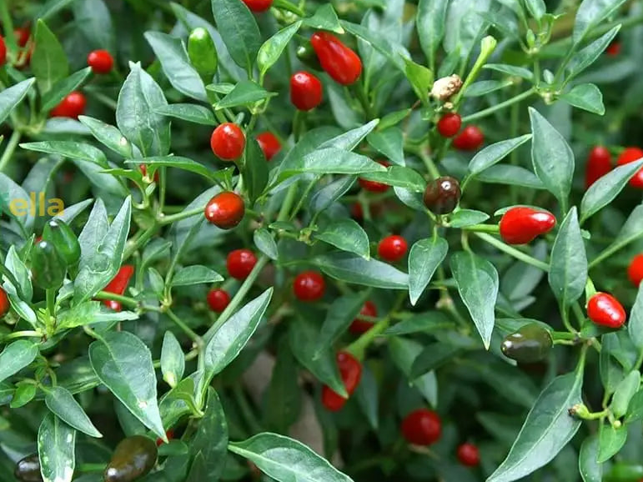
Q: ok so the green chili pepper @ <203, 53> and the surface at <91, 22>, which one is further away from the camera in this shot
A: the surface at <91, 22>
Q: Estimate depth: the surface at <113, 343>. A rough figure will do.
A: ~36 cm
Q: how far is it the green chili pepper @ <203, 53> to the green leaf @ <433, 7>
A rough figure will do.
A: ~8 cm
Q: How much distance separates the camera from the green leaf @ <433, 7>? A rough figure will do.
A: ~42 cm
